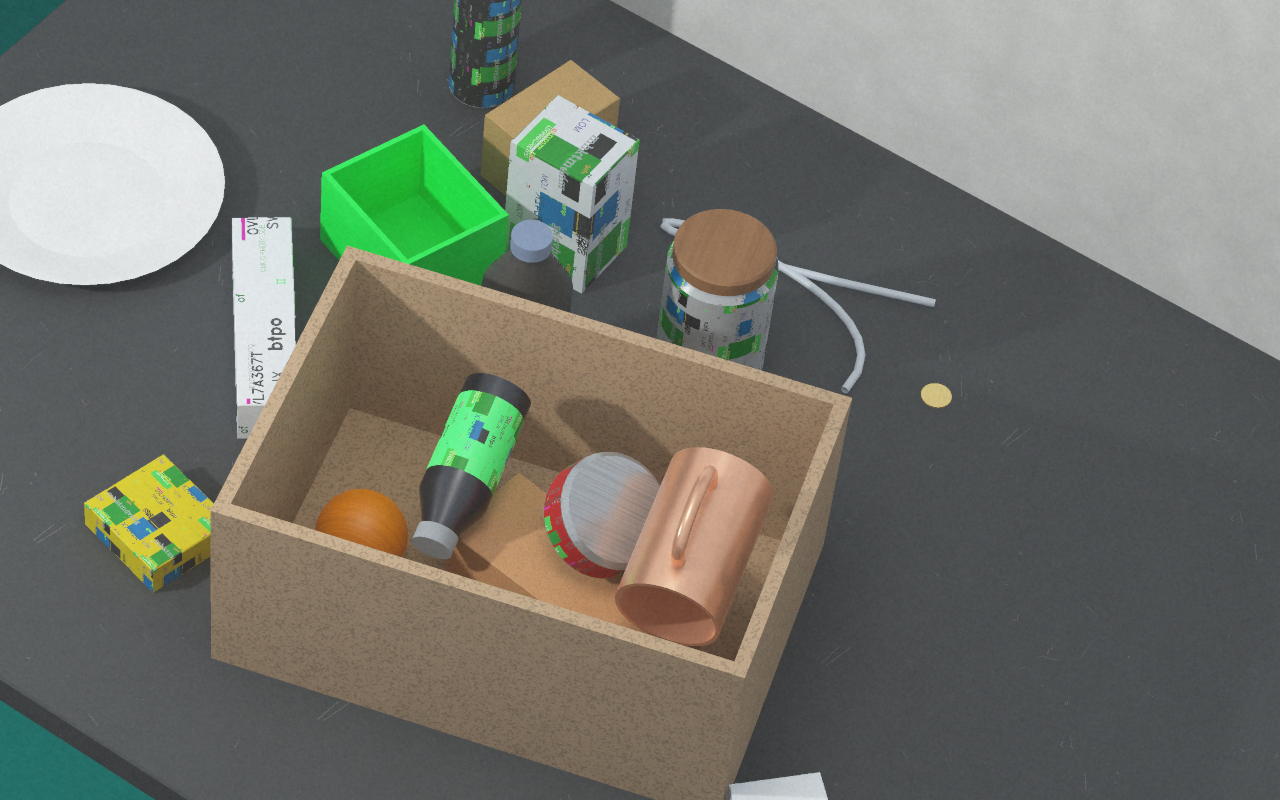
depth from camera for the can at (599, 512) 2.68 m
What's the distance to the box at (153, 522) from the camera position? 2.78 m
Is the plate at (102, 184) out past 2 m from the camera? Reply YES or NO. YES
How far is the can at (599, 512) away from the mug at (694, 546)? 0.09 m
